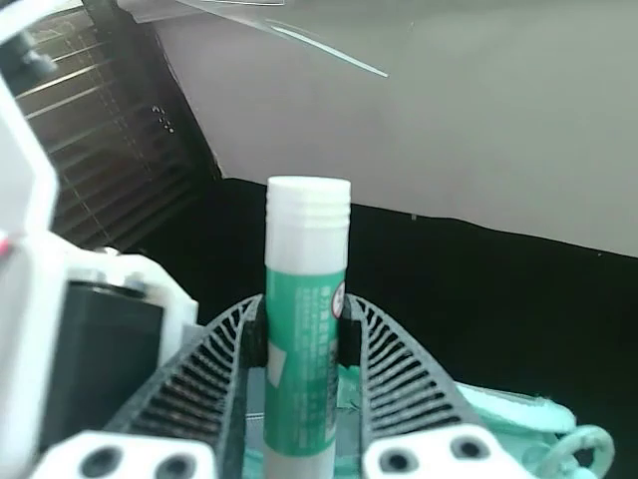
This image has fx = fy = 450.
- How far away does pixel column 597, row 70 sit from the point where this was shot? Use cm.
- 30 cm.
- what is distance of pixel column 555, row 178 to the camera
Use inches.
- 15 in.
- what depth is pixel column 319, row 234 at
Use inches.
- 5 in.
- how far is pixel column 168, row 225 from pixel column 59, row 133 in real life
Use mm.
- 187 mm.
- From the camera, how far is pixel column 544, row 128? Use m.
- 0.36 m.
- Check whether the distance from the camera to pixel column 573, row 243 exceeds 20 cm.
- Yes.
